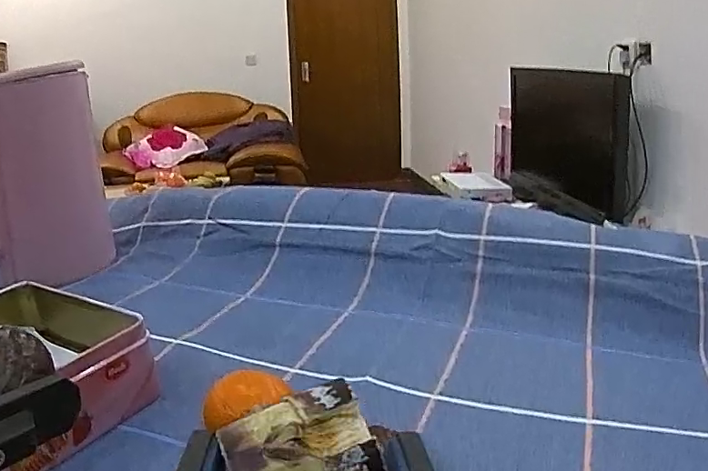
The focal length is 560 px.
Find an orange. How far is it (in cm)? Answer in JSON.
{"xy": [240, 392], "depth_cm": 26.3}
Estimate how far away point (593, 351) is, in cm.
33.7
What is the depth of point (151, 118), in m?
3.824
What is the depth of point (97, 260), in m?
0.546
